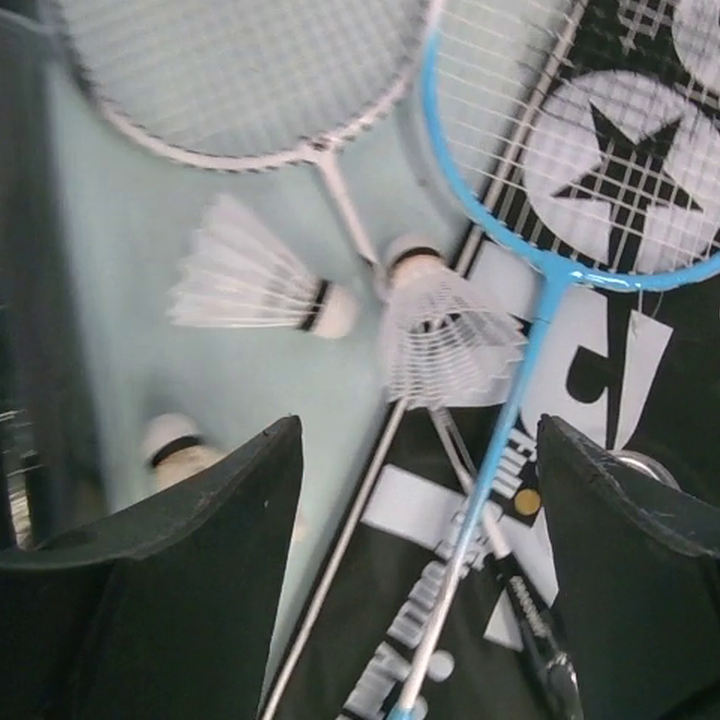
Suppose the gripper grabbed at its current spot and missed the dark racket handle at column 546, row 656; from the camera's view, was the miss to the right or left of the dark racket handle?
left
Which border of the image, left or right, is nearer to the dark racket handle?
right
